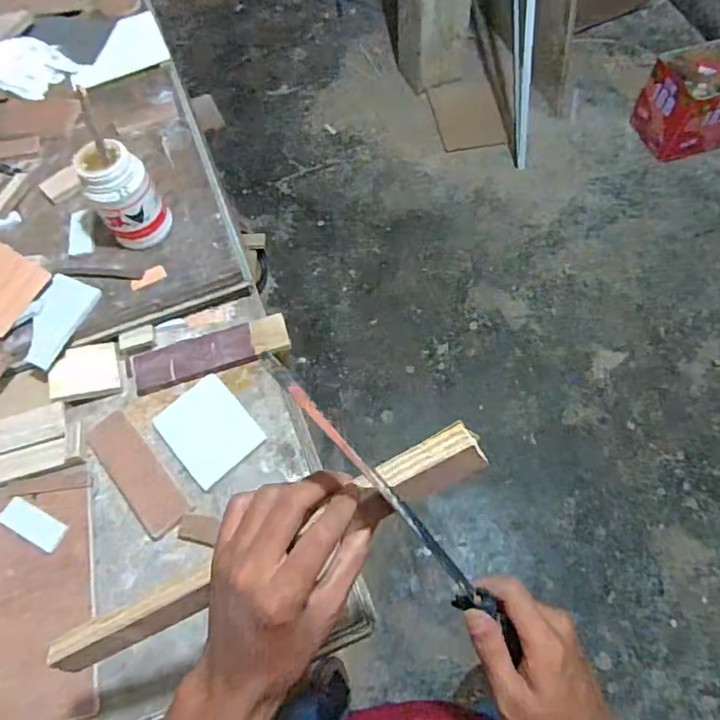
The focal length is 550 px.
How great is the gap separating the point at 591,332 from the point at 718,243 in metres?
0.549

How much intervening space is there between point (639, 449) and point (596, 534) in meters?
0.252

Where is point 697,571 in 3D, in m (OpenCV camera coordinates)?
(0.795, 0.490, 1.316)

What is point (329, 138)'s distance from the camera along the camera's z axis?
195.9 centimetres

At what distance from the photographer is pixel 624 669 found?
1.242 m

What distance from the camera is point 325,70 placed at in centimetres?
212.0

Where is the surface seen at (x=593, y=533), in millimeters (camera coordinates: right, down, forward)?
(572, 417, 1366)

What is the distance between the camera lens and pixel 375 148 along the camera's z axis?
1917mm

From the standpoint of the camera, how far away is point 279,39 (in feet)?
7.235

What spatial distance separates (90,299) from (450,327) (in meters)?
1.072

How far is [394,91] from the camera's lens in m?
2.016

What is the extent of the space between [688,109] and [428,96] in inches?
33.54

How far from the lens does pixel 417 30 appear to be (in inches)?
71.08

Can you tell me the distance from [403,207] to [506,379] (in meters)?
0.673

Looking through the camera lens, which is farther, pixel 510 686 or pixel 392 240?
pixel 392 240

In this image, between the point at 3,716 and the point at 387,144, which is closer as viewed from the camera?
the point at 3,716

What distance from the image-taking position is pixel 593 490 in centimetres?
140.6

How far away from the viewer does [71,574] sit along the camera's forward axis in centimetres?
62.5

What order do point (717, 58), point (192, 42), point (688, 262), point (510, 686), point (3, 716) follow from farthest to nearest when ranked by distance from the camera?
1. point (192, 42)
2. point (717, 58)
3. point (688, 262)
4. point (3, 716)
5. point (510, 686)

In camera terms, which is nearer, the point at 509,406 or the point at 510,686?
the point at 510,686

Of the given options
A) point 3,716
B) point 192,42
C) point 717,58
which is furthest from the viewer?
point 192,42

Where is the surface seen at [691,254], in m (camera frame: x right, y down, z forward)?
(1.031, -0.332, 1.674)

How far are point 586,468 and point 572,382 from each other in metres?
0.233
